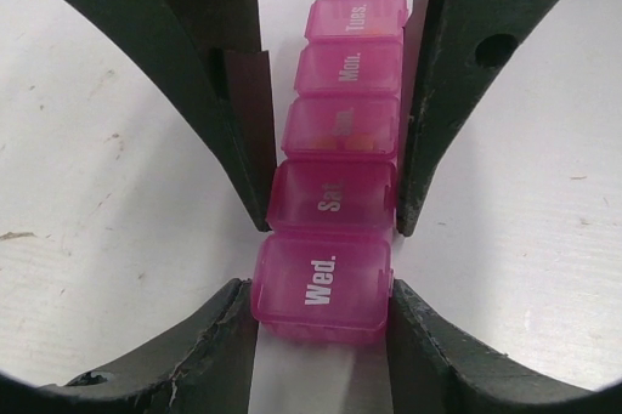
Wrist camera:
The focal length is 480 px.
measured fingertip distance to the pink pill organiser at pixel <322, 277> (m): 0.015
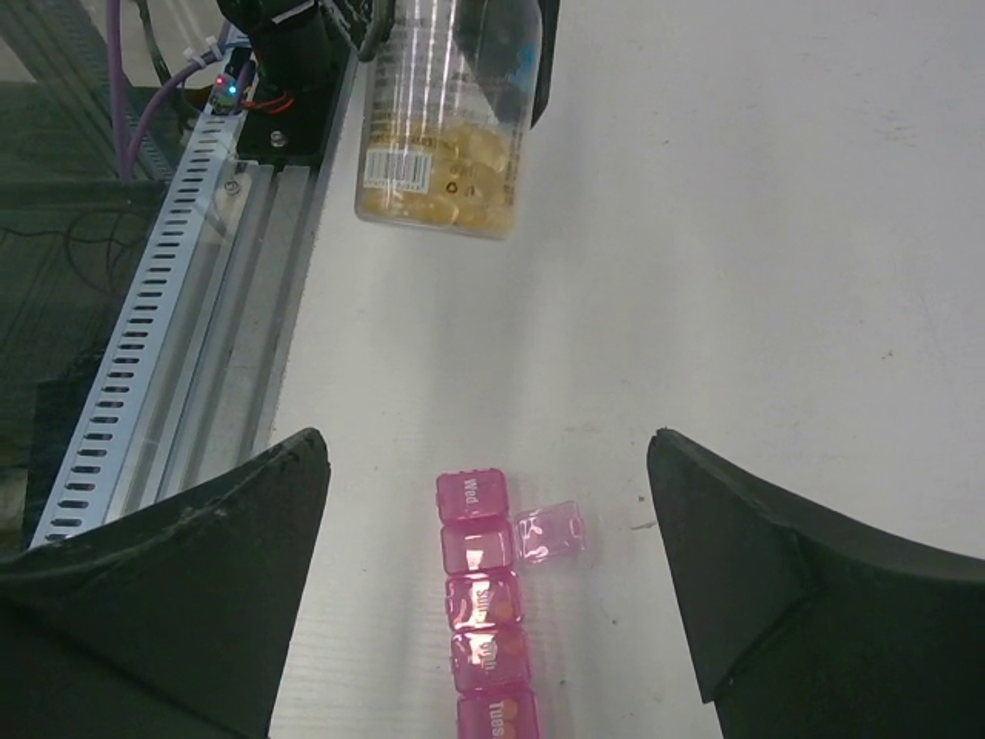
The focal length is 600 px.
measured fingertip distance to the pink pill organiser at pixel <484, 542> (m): 0.195
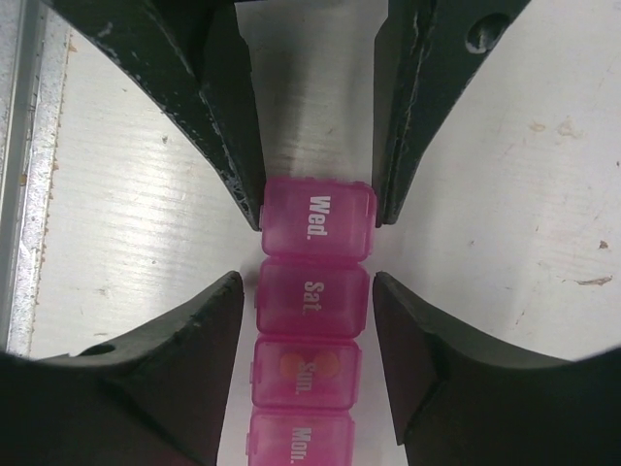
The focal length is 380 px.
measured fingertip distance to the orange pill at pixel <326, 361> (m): 0.032
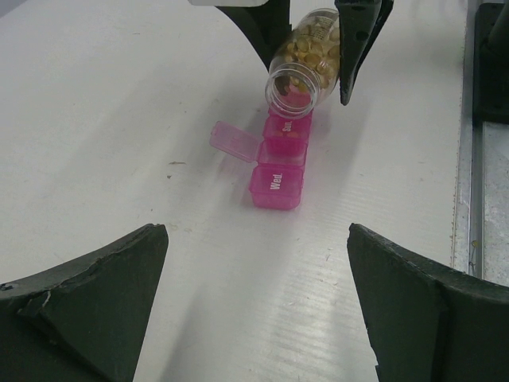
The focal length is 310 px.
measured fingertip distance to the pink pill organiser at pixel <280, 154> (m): 0.117
